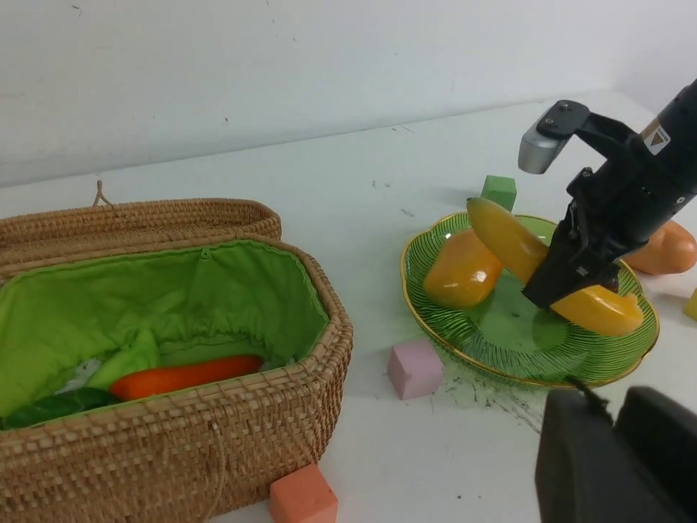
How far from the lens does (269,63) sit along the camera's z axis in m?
0.79

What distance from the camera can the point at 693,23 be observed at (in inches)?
43.53

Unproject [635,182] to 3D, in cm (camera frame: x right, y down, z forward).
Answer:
(20.2, -5.5, 46.3)

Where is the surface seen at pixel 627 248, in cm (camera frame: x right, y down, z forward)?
(20.9, -0.9, 49.3)

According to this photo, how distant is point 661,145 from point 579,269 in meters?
0.13

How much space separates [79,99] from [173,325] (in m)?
0.32

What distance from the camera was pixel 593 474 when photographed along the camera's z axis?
8.9cm

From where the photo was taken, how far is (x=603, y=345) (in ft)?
1.98

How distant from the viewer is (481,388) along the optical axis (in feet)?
1.92

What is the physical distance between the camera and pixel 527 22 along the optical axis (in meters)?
0.94

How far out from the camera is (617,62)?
1.09 meters

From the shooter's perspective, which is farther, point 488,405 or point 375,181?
point 375,181

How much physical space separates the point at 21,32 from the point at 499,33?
60.9 centimetres

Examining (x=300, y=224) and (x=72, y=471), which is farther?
(x=300, y=224)

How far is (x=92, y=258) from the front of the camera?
47.3 centimetres

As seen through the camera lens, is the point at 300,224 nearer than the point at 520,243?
No

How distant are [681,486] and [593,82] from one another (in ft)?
3.66

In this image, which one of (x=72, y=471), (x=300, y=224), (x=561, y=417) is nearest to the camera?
(x=561, y=417)

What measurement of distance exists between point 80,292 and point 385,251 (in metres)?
0.34

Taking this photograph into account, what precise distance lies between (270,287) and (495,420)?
22.4 cm

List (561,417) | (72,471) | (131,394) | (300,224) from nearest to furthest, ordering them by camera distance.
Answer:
(561,417)
(72,471)
(131,394)
(300,224)

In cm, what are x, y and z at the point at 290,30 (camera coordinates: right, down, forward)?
(-6.9, -27.2, 77.6)

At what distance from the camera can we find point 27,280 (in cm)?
45.1
